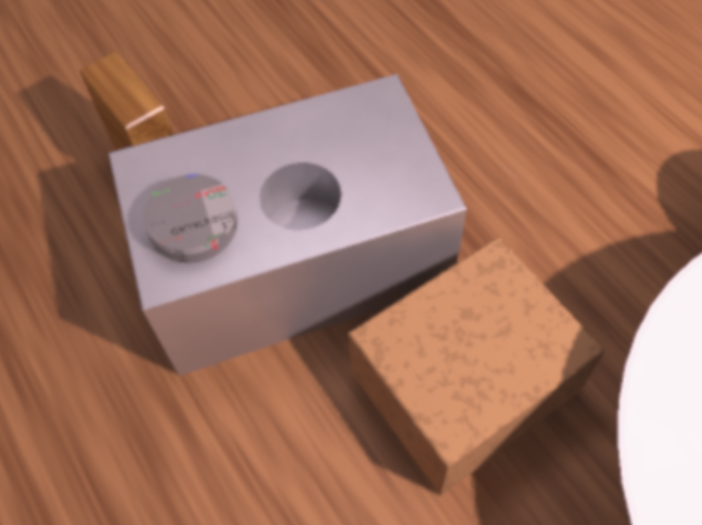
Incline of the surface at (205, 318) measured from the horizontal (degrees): 90
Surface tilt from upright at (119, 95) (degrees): 90
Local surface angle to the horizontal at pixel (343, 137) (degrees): 0
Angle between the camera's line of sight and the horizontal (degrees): 61
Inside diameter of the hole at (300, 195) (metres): 0.03
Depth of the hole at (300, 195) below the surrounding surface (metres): 0.03
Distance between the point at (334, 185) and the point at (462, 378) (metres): 0.09
